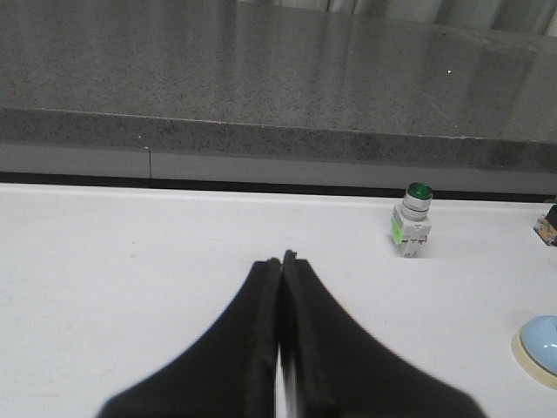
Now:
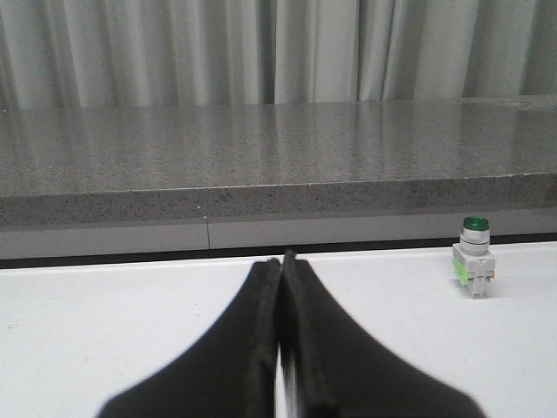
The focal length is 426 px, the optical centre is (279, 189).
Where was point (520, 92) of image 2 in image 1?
[493, 23]
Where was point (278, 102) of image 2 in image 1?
[240, 0]
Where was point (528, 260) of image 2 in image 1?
[460, 220]
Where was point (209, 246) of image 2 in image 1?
[149, 175]
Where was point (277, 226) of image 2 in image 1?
[224, 163]
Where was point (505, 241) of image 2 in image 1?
[443, 197]
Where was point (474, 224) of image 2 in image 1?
[418, 192]
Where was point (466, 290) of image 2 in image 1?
[399, 248]
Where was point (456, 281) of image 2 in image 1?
[390, 237]
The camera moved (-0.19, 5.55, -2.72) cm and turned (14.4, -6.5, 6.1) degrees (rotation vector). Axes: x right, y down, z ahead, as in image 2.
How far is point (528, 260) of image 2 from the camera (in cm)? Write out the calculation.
In image 1: (460, 220)
Lens distortion: small
Without the rotation = (460, 220) rotated by (-14.4, 6.5, -6.1) degrees = (539, 312)
Disparity in y = 312 - 260 = 52 px
Pixels from centre = 312 - 189 = 123 px
Depth = (focal length * move down - pixels from centre * move ahead) / disparity = (426 * 5.55 - 123 * (-2.72)) / 52 = (2364.3 - (-334.56)) / 52 = 2698.86 / 52 = 51.9 cm
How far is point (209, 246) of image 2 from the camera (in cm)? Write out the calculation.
In image 1: (149, 175)
Lens distortion: small
Without the rotation = (149, 175) rotated by (-14.4, 6.5, -6.1) degrees = (203, 294)
Disparity in y = 294 - 246 = 48 px
Pixels from centre = 294 - 189 = 105 px
Depth = (focal length * move down - pixels from centre * move ahead) / disparity = (426 * 5.55 - 105 * (-2.72)) / 48 = (2364.3 - (-285.6)) / 48 = 2649.9 / 48 = 55.2 cm
